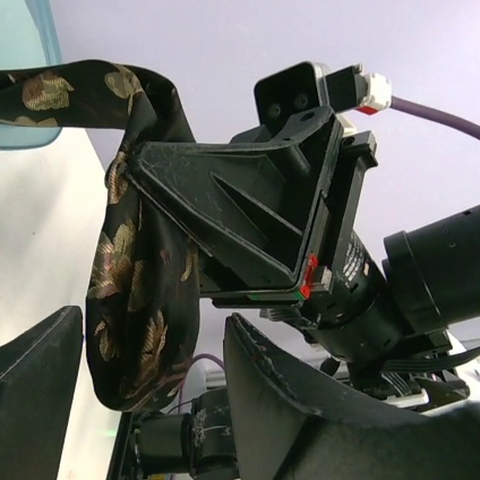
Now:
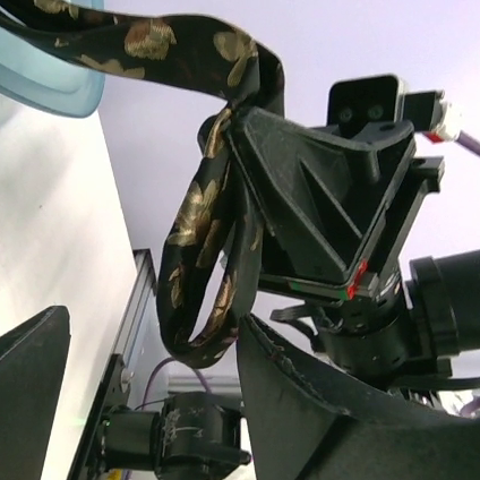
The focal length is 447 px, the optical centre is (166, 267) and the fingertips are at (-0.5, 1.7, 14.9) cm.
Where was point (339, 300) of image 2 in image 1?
[298, 301]
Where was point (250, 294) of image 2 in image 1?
[193, 324]
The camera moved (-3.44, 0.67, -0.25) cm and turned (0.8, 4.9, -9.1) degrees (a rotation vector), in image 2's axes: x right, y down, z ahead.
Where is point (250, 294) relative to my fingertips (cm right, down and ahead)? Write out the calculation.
Match in image 1: (193, 324)
Lens distortion: small
Without the rotation = (193, 324) rotated by (-0.8, -4.9, 9.1) degrees = (145, 331)
Shift in x = 145 - 250 = -105 px
Pixels from centre = 145 - 166 = -21 px
Depth = (focal length * move right - pixels from centre * move ahead) / shift = (447 * (-3.44) - (-21) * (-0.25)) / (-105) = (-1537.68 - 5.25) / (-105) = -1542.93 / (-105) = 14.7 cm
Right of the camera = (x - centre x) * depth / focal length = (250 - 166) * 14.7 / 447 = 2.8 cm
Down from the camera = (y - centre y) * depth / focal length = (294 - 267) * 14.7 / 447 = 0.9 cm
From the fingertips = (right, down, depth) - fingertips = (2.8, 0.9, 14.7) - (-0.5, 1.7, 14.9) = (3.3, -0.8, -0.2) cm
Would closing now pinch that exact spot? maybe
